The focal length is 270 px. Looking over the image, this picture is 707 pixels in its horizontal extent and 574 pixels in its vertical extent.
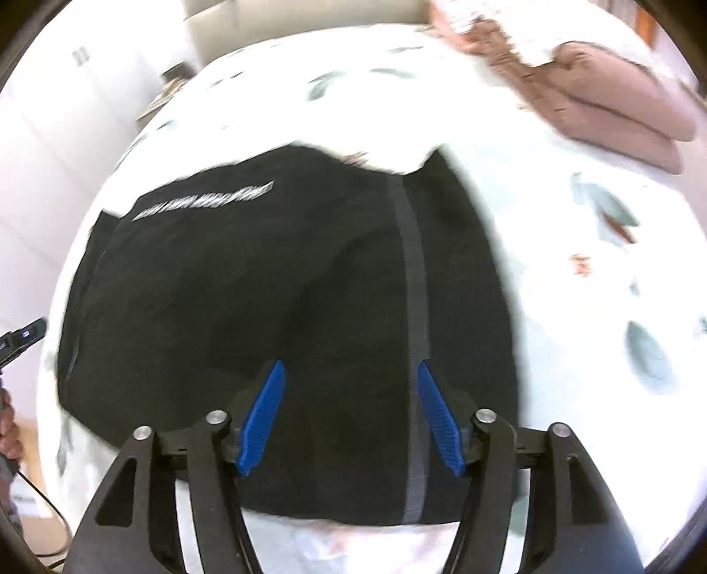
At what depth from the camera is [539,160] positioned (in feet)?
1.067

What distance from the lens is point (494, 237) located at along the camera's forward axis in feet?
0.899

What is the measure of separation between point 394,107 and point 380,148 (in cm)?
14.1

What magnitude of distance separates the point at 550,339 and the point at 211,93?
3.333 ft

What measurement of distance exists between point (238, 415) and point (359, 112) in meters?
0.498

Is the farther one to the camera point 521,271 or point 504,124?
point 504,124

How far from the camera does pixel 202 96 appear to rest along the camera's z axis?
0.608 m

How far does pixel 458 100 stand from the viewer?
0.412m

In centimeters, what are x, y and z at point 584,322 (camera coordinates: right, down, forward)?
(25.8, 3.2, 21.9)

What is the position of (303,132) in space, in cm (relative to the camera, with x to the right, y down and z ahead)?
(-8.4, -27.6, 40.0)

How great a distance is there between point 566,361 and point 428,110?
452mm

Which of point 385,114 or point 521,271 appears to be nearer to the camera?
point 521,271

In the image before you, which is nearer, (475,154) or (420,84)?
(475,154)

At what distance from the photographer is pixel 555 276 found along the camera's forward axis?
24.5 cm

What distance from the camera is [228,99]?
0.542 metres

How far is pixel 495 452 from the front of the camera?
56mm

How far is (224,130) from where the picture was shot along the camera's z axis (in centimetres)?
45.3

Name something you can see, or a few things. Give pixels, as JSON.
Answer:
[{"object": "black garment", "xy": [274, 300]}]
